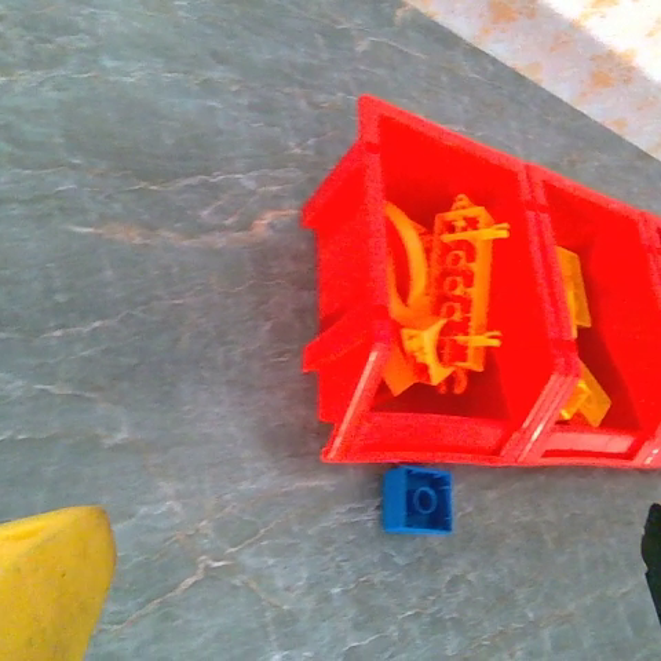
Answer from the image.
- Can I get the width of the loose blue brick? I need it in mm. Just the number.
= 37
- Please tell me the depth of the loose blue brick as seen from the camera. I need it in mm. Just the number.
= 289
